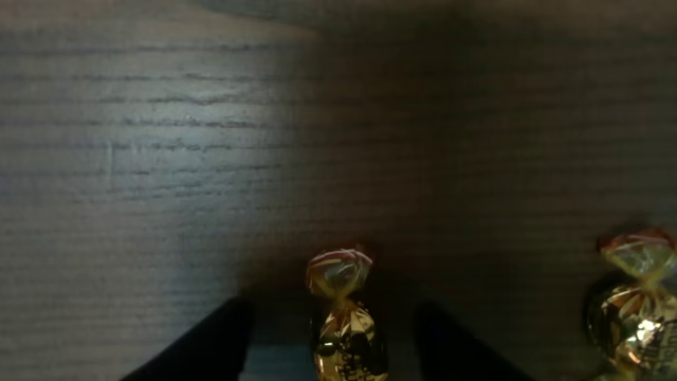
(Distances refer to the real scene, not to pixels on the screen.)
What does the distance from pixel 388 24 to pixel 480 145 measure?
4.0 centimetres

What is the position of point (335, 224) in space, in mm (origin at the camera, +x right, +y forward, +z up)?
(0, 96, -9)

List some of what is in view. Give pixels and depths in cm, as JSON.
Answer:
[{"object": "gold-wrapped candy", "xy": [343, 316], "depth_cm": 9.0}]

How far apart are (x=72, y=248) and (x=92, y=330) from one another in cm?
2.5

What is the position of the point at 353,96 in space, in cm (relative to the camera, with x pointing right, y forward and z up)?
(0.4, 8.9, 2.5)

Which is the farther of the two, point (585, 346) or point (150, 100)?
point (585, 346)

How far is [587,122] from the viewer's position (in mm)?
94

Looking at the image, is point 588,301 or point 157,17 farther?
point 588,301

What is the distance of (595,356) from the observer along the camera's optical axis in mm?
110

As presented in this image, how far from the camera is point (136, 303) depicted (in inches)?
3.83

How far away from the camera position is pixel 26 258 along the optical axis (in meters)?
0.093

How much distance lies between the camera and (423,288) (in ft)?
0.333

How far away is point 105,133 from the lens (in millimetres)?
87

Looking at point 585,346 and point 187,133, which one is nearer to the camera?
point 187,133

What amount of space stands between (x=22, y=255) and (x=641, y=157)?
173mm

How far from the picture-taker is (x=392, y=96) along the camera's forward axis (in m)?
0.090

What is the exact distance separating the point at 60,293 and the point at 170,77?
0.221ft

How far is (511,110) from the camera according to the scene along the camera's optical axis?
0.093m
